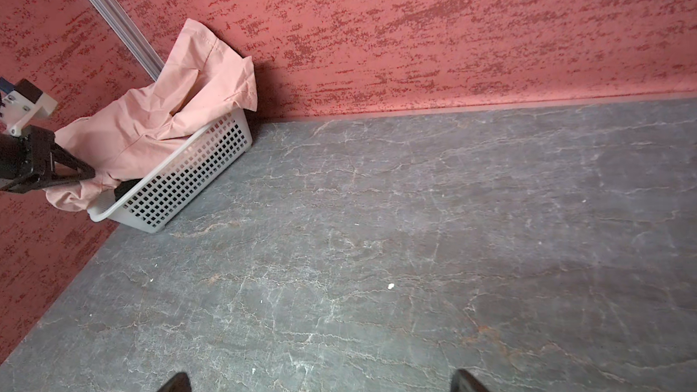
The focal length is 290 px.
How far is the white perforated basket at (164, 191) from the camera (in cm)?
53.1
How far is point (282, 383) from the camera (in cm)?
30.8
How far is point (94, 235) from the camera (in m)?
0.69
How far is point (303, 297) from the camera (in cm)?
35.8
